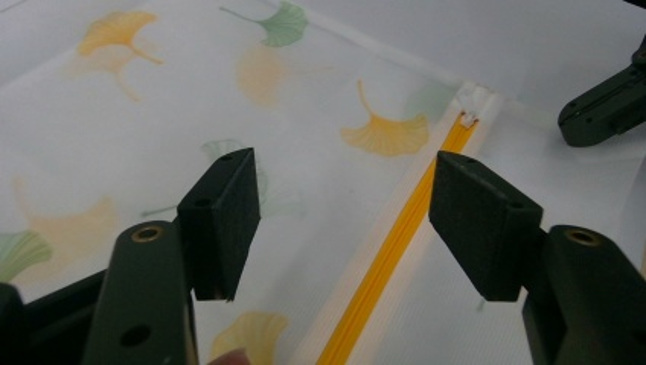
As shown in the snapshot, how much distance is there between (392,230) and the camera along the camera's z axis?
0.163 m

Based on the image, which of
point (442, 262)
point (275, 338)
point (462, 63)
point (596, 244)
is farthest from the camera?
point (462, 63)

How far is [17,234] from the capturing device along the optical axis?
0.150 meters

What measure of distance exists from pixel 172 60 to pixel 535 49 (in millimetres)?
261

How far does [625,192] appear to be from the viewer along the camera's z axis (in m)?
0.187

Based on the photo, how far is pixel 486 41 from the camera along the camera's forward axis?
0.247 m

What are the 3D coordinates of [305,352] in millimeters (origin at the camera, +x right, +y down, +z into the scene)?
(-7, 69, 134)

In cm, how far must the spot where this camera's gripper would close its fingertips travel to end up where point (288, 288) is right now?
6.3

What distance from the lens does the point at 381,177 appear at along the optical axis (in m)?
0.177

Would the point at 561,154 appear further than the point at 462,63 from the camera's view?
No

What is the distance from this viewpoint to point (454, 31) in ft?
0.822

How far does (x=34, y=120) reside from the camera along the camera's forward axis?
18.2cm

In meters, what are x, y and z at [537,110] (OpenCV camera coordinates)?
(0.139, -0.047, 0.213)

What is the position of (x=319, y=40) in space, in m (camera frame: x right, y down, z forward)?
(-0.003, -0.100, 0.231)

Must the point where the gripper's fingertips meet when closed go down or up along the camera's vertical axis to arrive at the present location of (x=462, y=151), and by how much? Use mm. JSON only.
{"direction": "up", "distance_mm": 20}

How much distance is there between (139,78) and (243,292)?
14.9cm

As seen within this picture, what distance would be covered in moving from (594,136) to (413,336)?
0.470ft

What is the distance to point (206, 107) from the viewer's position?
19.4 cm

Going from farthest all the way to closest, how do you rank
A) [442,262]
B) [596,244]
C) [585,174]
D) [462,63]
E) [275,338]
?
[462,63]
[585,174]
[442,262]
[275,338]
[596,244]

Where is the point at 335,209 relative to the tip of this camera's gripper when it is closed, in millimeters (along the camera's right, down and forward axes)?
(-3, 11, 55)

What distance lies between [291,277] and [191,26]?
18.9 centimetres

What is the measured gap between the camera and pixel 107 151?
6.91 inches

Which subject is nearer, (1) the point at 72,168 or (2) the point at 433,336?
(2) the point at 433,336

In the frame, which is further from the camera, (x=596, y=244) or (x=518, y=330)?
(x=518, y=330)

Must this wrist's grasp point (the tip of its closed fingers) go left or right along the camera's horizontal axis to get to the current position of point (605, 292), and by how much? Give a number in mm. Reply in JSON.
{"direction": "right", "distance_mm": 39}

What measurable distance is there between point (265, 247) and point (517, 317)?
0.390 feet
